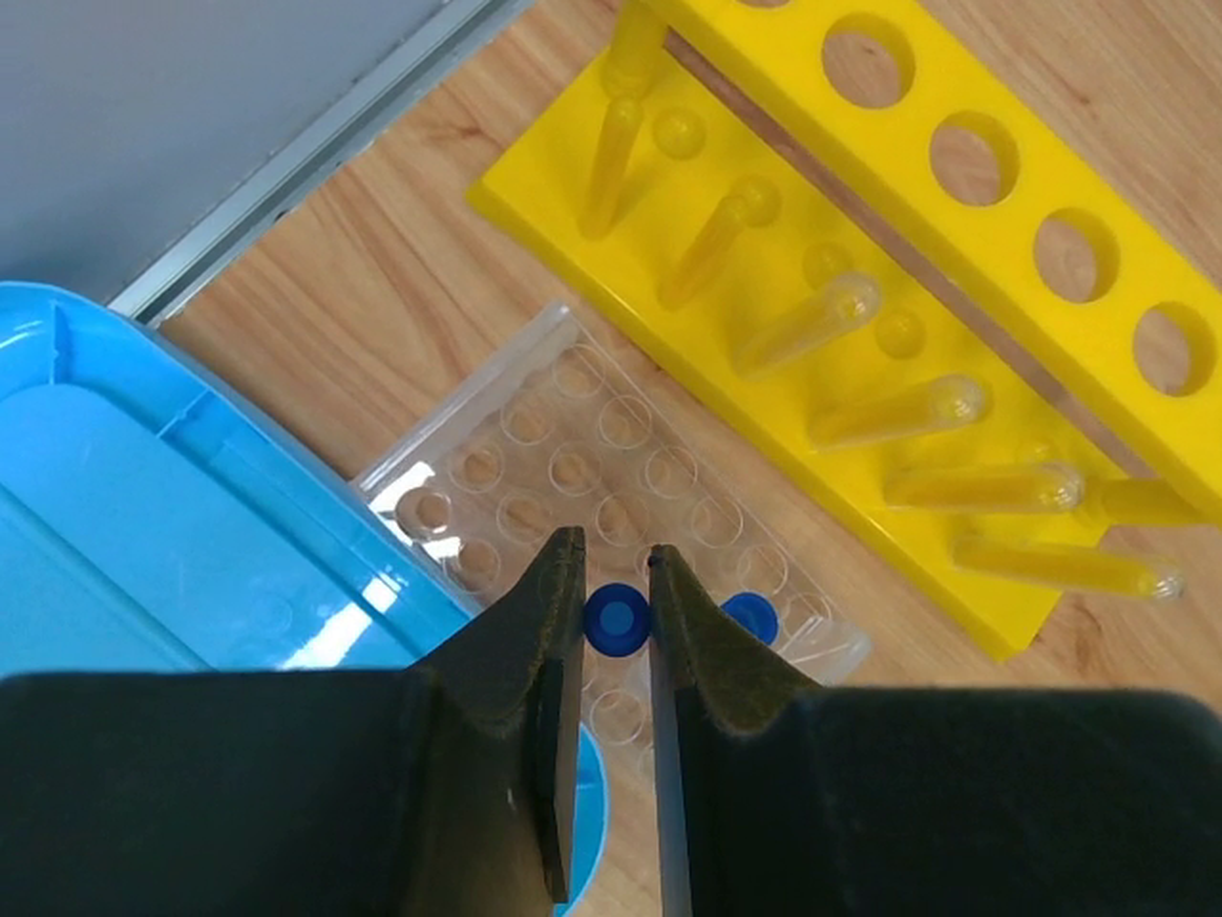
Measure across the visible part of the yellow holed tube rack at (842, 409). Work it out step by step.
True size ≈ 21.5 cm
Edge pixels: (602, 55), (1133, 515)
Size in pixels = √((1133 − 602)² + (515 − 55)²) = 703 px
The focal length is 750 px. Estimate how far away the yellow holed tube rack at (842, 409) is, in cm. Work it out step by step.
Depth = focal length × true size ÷ size in pixels = 750 × 21.5 ÷ 703 = 22.9 cm
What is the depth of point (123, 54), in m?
0.189
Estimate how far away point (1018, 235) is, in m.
0.164
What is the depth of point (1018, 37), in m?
0.272
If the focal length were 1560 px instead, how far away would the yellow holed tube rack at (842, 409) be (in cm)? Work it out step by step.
Depth = focal length × true size ÷ size in pixels = 1560 × 21.5 ÷ 703 = 47.7 cm
